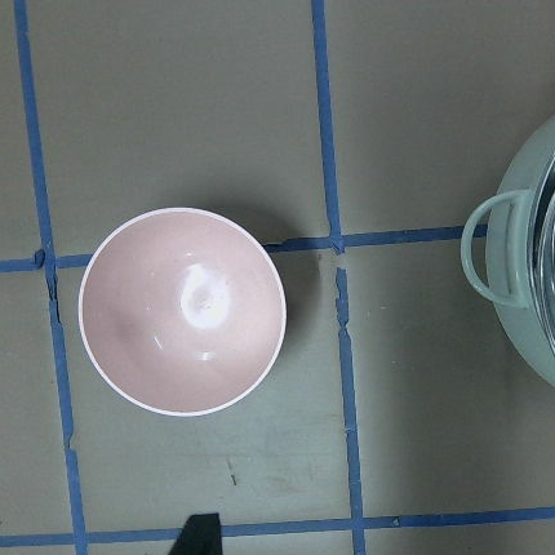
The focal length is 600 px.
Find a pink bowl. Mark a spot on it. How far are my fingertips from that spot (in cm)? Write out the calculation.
Where the fingertips would meet: pixel (399, 526), depth ~ 16.0 cm
Pink bowl: pixel (182, 309), depth ~ 48.5 cm
Forward = object depth - fingertip depth = 48.5 - 16.0 = 32.5 cm
Right of the fingertips ~ -15.0 cm
Down from the fingertips ~ -6.0 cm
Total distance = sqrt(forward**2 + right**2 + down**2) = sqrt(32.5**2 + (-15.0)**2 + (-6.0)**2) = 36.3 cm
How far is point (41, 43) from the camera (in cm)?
47.9
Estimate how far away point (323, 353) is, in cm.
49.3
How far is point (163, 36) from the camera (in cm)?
47.6
